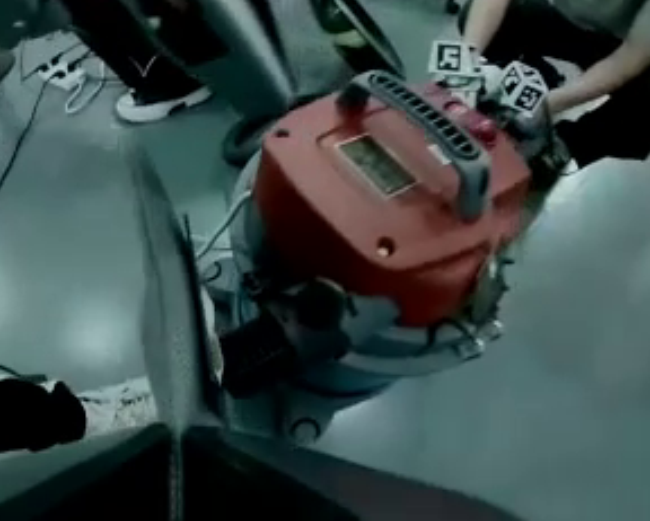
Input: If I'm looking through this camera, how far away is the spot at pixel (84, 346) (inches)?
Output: About 20.5 inches
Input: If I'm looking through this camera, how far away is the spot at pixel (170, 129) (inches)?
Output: About 31.2 inches
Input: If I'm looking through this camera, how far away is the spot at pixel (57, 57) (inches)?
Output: About 33.0 inches
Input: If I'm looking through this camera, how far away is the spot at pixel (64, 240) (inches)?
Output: About 23.6 inches
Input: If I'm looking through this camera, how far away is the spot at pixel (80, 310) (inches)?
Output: About 21.5 inches
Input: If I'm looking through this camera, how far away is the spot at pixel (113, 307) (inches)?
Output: About 22.4 inches
